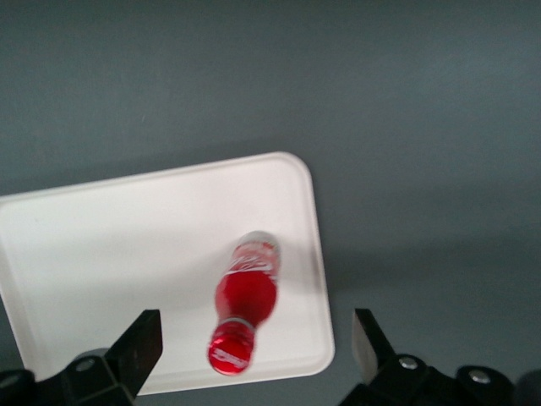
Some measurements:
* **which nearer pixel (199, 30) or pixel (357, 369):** pixel (199, 30)
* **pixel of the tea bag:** no tea bag in view
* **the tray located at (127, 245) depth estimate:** 37.4 centimeters
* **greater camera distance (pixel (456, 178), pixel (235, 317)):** pixel (456, 178)
